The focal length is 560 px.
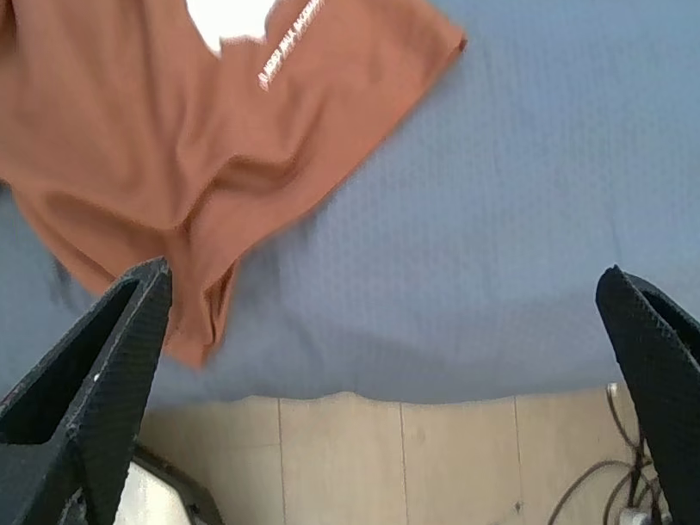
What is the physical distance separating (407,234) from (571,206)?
0.09 m

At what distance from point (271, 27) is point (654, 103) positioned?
0.21m

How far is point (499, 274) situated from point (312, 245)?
3.87 inches

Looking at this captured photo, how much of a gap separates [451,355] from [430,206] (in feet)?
0.26

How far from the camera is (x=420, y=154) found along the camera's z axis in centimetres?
29.0

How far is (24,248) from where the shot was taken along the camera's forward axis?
27.4 cm

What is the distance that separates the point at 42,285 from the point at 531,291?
251 mm

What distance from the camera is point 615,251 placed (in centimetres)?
29.6

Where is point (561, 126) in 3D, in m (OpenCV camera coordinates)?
(0.112, -0.071, 0.297)

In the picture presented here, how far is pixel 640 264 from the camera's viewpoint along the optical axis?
0.30 m

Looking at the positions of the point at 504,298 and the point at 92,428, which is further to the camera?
the point at 504,298

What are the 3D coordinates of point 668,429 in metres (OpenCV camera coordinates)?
(0.051, 0.027, 0.088)

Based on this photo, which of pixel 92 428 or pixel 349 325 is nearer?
pixel 92 428

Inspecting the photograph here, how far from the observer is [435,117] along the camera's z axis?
292 millimetres

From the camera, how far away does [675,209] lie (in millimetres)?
299

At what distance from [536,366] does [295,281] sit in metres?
0.14

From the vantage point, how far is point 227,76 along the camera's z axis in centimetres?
27.2

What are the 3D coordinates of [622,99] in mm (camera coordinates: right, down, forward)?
(146, -87, 301)

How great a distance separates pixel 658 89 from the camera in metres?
0.30

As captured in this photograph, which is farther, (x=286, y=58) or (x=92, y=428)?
(x=286, y=58)

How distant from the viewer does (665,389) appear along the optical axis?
0.09 metres
